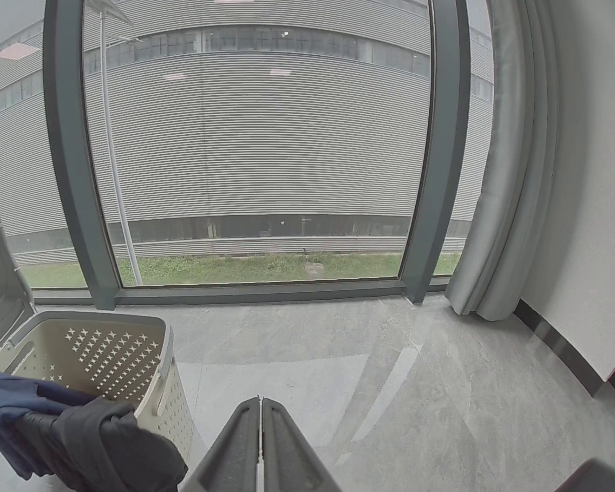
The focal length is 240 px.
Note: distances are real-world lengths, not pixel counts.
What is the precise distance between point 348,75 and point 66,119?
1.056 metres

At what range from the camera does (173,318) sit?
87.5 centimetres

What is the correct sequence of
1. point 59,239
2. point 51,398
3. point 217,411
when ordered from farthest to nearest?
point 59,239, point 217,411, point 51,398

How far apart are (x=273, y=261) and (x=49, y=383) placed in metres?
0.930

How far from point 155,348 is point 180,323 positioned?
1.607ft

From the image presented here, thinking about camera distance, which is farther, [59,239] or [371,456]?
[59,239]

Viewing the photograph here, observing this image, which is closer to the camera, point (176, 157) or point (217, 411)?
point (217, 411)

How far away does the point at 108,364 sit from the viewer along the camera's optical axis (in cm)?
41.7

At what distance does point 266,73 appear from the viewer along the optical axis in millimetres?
789

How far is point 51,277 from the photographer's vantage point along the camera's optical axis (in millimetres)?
793

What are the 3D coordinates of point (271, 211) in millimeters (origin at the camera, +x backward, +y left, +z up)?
(-1000, 148, 146)

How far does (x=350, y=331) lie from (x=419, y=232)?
1.885 ft

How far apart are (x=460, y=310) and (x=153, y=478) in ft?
4.197

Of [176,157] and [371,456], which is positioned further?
[176,157]

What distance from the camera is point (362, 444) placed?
52.0 centimetres

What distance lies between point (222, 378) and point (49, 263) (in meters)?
1.078

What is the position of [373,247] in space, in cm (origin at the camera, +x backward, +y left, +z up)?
(-119.5, -32.4, -0.4)

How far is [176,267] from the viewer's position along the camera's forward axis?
981mm

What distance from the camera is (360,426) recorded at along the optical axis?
22.44 inches

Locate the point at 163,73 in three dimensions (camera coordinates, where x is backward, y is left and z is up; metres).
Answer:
(-0.684, 0.482, 0.653)

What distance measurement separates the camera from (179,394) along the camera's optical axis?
0.389 m

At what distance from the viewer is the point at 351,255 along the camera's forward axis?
118.3cm

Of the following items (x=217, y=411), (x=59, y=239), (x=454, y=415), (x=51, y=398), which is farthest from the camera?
(x=59, y=239)
